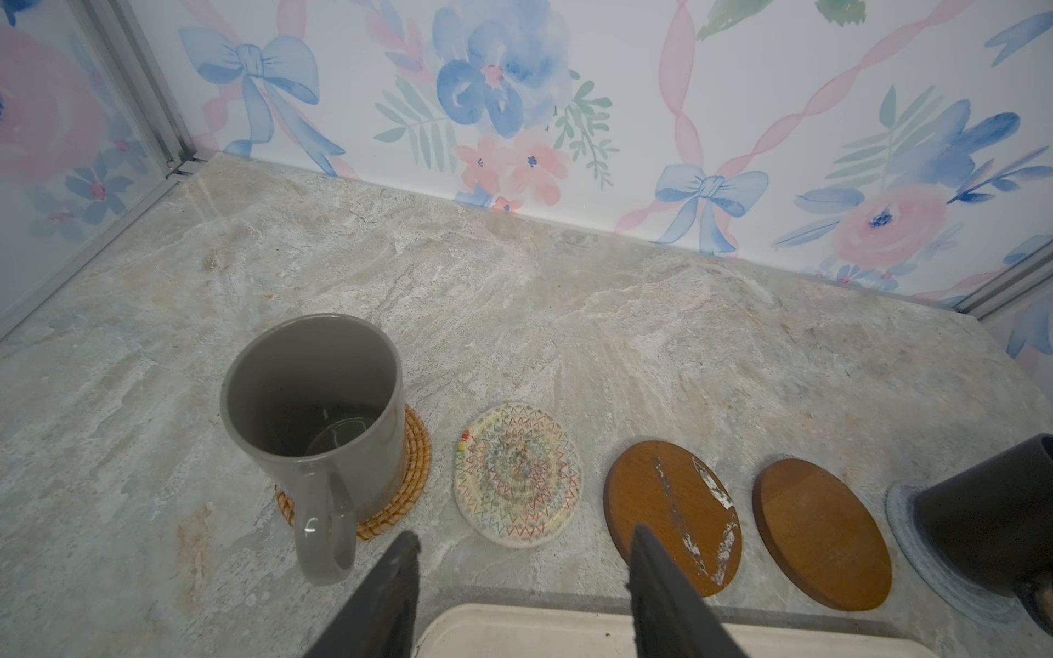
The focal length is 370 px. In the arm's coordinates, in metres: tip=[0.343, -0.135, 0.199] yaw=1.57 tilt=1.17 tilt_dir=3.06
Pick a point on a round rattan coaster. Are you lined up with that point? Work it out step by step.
Round rattan coaster: pixel (418, 442)
Spot straight below the gripper: (461, 623)
Gap right in the picture ≈ -0.043 m
Gap up in the picture ≈ 0.109 m
Picture right, in the arm's axes = (cos(yaw), sin(yaw)) = (cos(1.57), sin(1.57)) = (0.001, 1.000)
Picture up, in the arm's axes = (-sin(yaw), cos(yaw)) = (-1.000, 0.001)
Move = gap right × picture right + gap up × picture up = -0.043 × (0.001, 1.000) + 0.109 × (-1.000, 0.001) = (-0.109, -0.043) m
Goal = tip + move = (0.343, -0.135) + (-0.109, -0.043) = (0.234, -0.178) m
Distance to move = √((-0.109)² + (-0.043)²) = 0.117 m
Lined up (within 0.02 m)? 0.117 ≥ 0.02, so no
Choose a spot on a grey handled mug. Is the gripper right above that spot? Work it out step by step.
Grey handled mug: pixel (312, 407)
Spot straight below the gripper: (461, 623)
Gap right in the picture ≈ -0.111 m
Gap up in the picture ≈ 0.106 m
Picture right, in the arm's axes = (cos(yaw), sin(yaw)) = (cos(1.57), sin(1.57)) = (0.001, 1.000)
Picture up, in the arm's axes = (-sin(yaw), cos(yaw)) = (-1.000, 0.001)
Move = gap right × picture right + gap up × picture up = -0.111 × (0.001, 1.000) + 0.106 × (-1.000, 0.001) = (-0.106, -0.111) m
Goal = tip + move = (0.343, -0.135) + (-0.106, -0.111) = (0.237, -0.246) m
Distance to move = √((-0.106)² + (-0.111)²) = 0.153 m
Lined up (within 0.02 m)? 0.153 ≥ 0.02, so no
